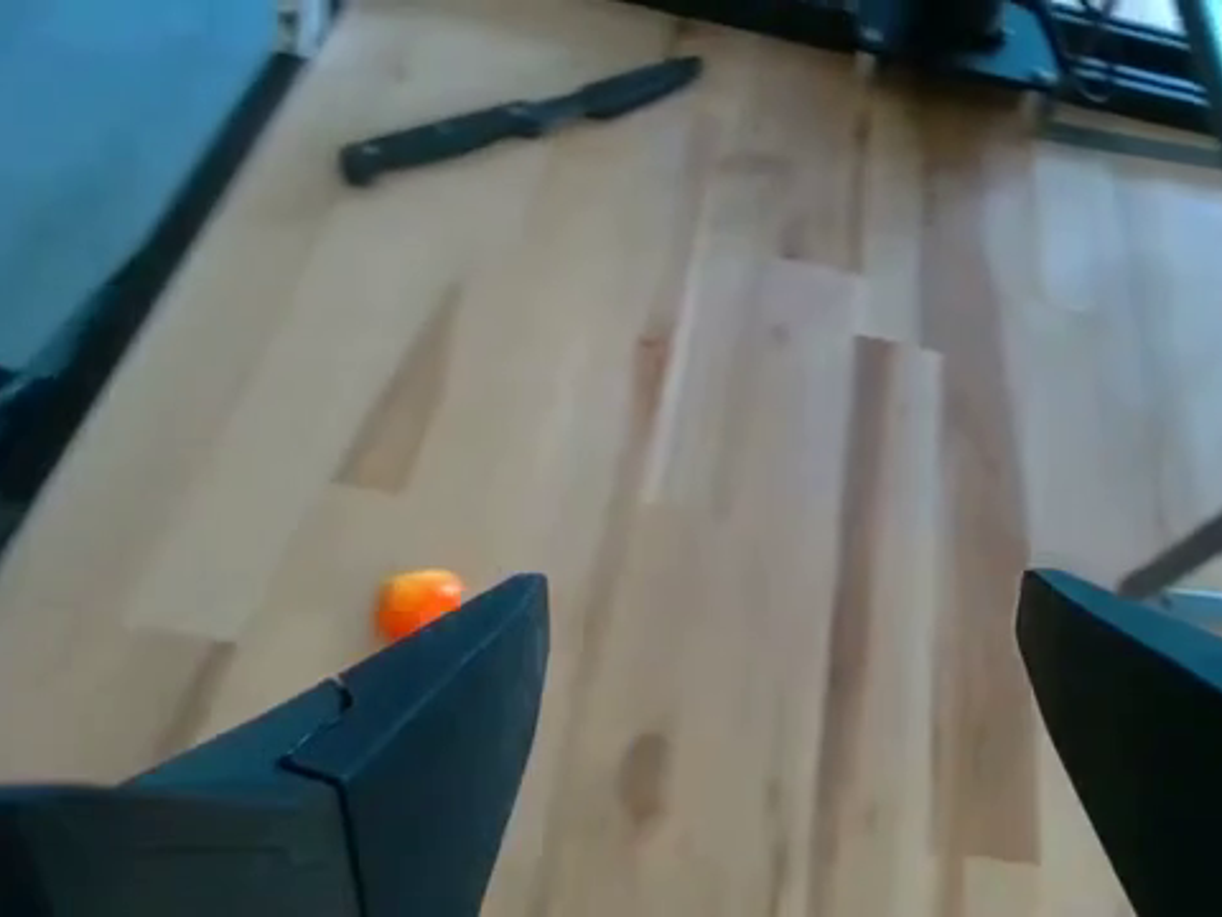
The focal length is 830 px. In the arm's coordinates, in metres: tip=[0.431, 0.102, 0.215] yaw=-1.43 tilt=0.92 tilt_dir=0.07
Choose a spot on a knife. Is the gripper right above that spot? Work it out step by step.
Knife: pixel (520, 118)
Going straight down, the gripper lands at: (692, 832)
Error right in the picture ≈ -0.103 m
Error up in the picture ≈ 0.345 m
Picture right, in the arm's axes = (cos(yaw), sin(yaw)) = (cos(-1.43), sin(-1.43)) = (0.140, -0.990)
Picture up, in the arm's axes = (-sin(yaw), cos(yaw)) = (0.990, 0.140)
Move = error right · picture right + error up · picture up = -0.103 · (0.140, -0.990) + 0.345 · (0.990, 0.140) = (0.327, 0.150) m
Goal = tip + move = (0.431, 0.102) + (0.327, 0.150) = (0.758, 0.252) m
Distance to move = √(0.327² + 0.150²) = 0.360 m
Lined up (within 0.02 m)? 0.360 ≥ 0.02, so no
